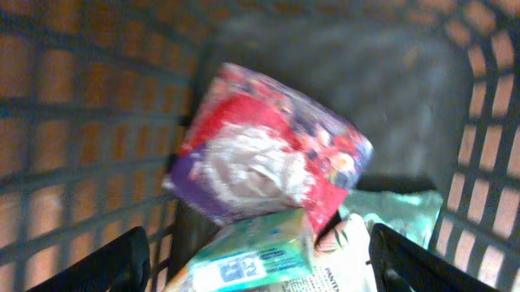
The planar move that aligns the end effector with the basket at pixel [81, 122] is 10.5 cm to the left and 1.8 cm up.
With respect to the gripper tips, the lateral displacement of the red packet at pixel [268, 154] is 0.6 cm to the right.
